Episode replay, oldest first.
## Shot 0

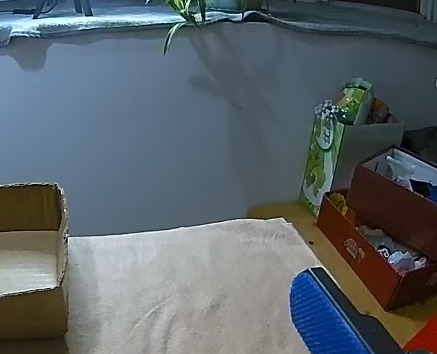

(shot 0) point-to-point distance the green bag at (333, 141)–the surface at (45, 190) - 659 millimetres
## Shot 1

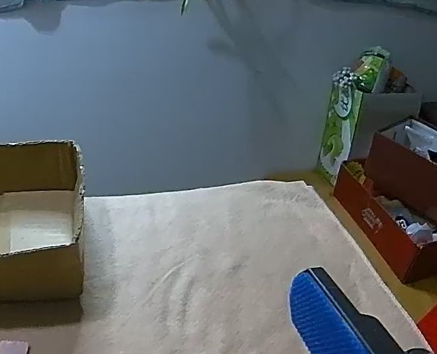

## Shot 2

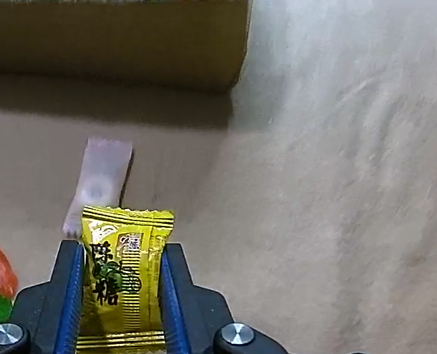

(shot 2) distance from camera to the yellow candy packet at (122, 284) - 110 millimetres
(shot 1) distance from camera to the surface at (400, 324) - 320 millimetres
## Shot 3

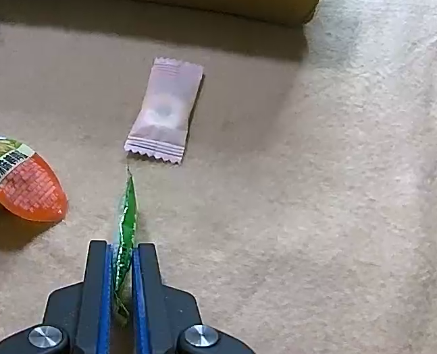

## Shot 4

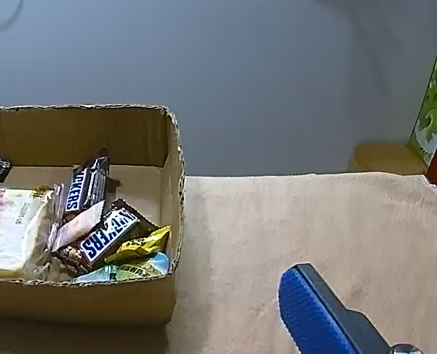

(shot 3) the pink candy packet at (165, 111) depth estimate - 162 millimetres
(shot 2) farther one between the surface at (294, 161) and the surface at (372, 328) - the surface at (294, 161)
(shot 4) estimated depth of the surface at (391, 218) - 350 millimetres
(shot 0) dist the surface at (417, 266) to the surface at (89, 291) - 604 millimetres
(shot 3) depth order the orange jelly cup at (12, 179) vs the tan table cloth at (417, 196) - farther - the tan table cloth
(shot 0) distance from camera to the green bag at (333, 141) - 899 millimetres
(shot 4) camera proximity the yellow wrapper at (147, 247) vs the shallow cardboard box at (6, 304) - the shallow cardboard box
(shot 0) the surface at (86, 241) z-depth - 443 millimetres
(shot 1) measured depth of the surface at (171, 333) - 306 millimetres
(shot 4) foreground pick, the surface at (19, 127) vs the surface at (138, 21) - the surface at (19, 127)
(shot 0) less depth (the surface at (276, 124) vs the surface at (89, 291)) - the surface at (89, 291)
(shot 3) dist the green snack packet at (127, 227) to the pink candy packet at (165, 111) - 51 millimetres
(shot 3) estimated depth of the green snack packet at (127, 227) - 136 millimetres
